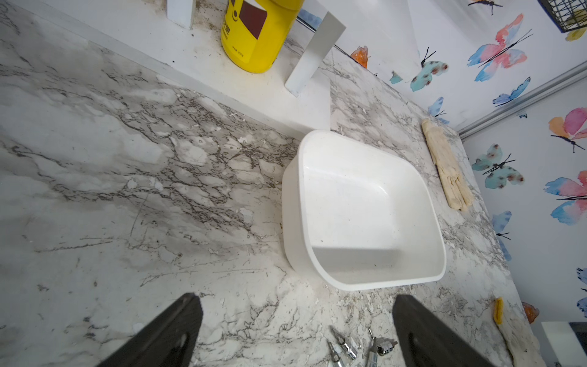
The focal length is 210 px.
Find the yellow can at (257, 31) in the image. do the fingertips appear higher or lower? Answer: lower
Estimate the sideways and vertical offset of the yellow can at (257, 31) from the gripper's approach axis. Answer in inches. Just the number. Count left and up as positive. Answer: [1.7, 5.1]
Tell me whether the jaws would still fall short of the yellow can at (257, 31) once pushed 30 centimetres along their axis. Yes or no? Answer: no
